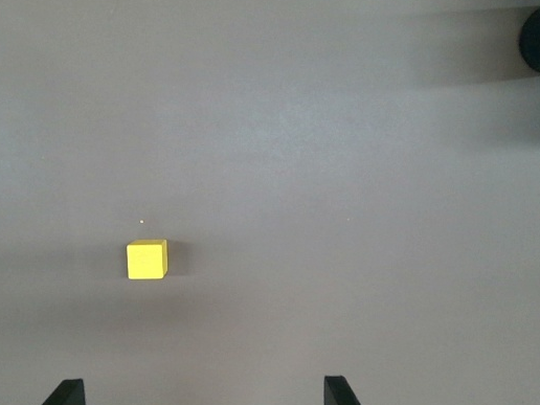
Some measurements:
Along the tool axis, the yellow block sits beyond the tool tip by 398 mm.
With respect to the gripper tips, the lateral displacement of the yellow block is 102 mm left.
